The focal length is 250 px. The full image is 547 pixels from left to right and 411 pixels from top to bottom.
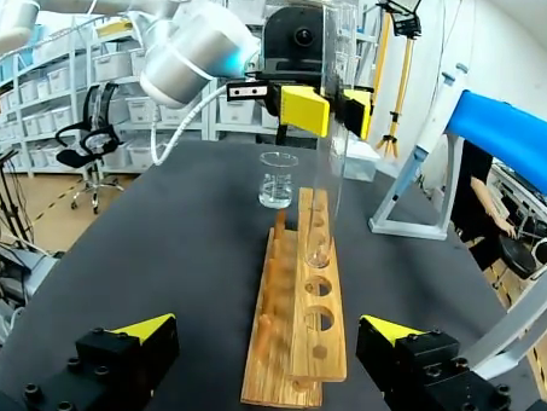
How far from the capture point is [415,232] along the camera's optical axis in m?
0.403

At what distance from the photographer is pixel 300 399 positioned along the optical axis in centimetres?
16.2

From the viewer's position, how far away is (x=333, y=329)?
15.1cm

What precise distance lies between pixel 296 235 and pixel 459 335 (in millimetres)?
269

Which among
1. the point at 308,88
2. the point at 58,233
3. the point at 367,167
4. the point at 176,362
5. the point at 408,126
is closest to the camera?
the point at 308,88

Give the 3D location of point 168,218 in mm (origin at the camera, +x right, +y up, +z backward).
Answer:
(-170, -18, -389)

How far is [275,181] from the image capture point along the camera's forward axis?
416 millimetres

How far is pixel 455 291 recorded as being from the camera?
0.956 ft

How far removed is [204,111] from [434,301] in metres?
1.895

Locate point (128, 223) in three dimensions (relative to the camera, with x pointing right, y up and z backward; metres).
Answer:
(-0.236, -0.024, -0.368)

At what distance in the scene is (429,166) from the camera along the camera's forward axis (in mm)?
2356

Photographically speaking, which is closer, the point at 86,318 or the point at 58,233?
the point at 86,318

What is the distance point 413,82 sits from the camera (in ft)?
6.494

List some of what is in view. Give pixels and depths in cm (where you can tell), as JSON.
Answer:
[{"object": "rack", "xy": [301, 311], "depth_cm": 16.5}, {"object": "glass beaker", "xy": [277, 180]}, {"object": "held tube", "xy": [327, 189], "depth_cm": 16.9}]

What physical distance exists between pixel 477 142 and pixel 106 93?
210.0 cm

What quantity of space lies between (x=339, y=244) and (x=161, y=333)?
12.65 inches

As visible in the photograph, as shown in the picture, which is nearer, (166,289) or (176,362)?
(176,362)

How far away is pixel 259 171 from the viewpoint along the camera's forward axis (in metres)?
0.582
